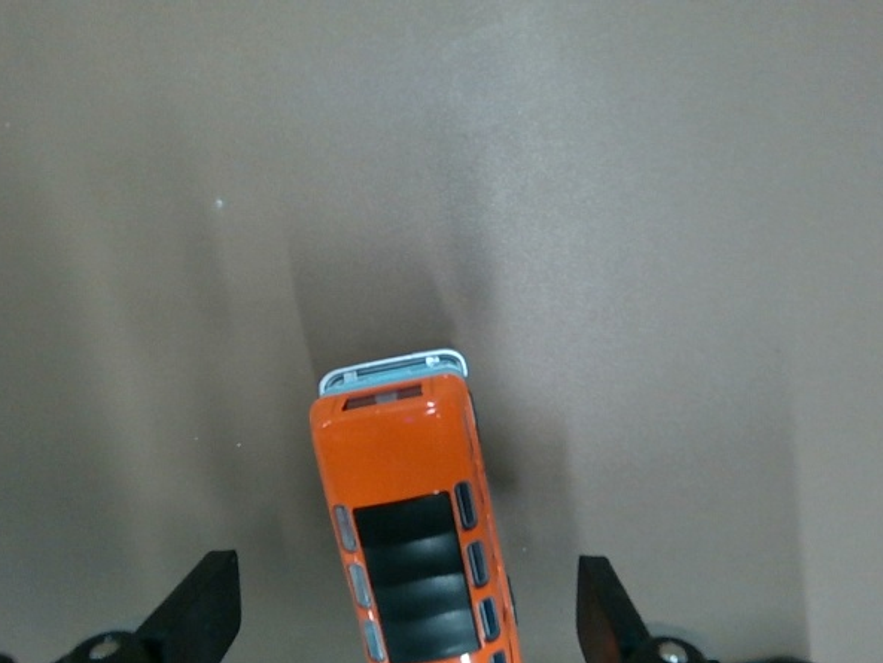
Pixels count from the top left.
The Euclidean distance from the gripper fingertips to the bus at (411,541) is 1.1 cm.
